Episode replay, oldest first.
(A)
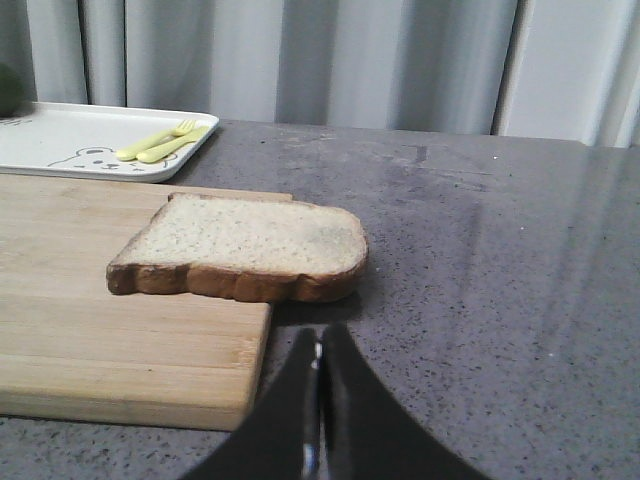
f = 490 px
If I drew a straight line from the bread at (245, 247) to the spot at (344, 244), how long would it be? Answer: About 6.0 centimeters.
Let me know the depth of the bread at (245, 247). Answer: 28.5 centimeters, roughly.
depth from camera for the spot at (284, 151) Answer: Around 59.2 centimeters.
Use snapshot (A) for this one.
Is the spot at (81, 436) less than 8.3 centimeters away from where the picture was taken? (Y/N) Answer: N
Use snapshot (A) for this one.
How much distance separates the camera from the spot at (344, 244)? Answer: The spot at (344, 244) sits about 29.9 centimeters away.
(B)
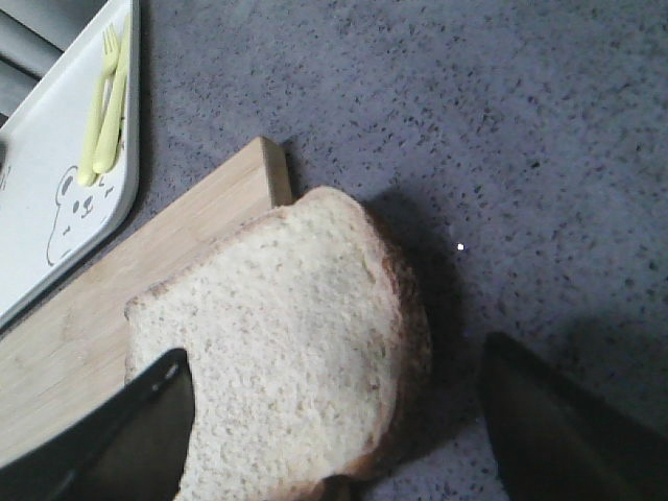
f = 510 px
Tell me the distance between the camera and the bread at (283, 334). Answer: Close to 17.5 centimeters.
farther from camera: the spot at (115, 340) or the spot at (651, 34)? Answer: That's the spot at (115, 340).
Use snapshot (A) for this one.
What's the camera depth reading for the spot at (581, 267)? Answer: Somewhere near 35.9 centimeters.
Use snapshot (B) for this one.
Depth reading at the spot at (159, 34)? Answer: The spot at (159, 34) sits about 41.9 centimeters away.
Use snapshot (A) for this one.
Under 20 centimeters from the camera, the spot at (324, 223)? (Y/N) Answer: N
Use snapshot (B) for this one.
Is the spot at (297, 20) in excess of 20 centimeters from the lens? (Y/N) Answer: Y
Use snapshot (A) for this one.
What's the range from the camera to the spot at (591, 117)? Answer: 69.2 centimeters, roughly.
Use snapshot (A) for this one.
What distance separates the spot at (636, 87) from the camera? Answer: Approximately 66.3 centimeters.
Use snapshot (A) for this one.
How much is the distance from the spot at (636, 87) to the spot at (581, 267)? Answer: I'd say 44.1 centimeters.
